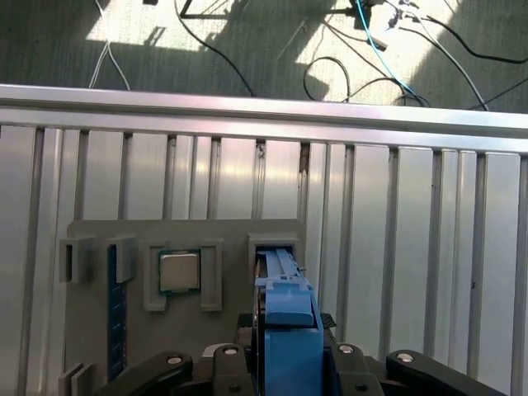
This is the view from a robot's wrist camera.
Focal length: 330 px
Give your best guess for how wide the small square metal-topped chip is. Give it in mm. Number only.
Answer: 32
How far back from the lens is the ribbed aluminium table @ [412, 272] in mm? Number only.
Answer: 292
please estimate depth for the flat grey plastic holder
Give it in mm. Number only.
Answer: 282
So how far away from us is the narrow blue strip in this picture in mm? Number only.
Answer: 257
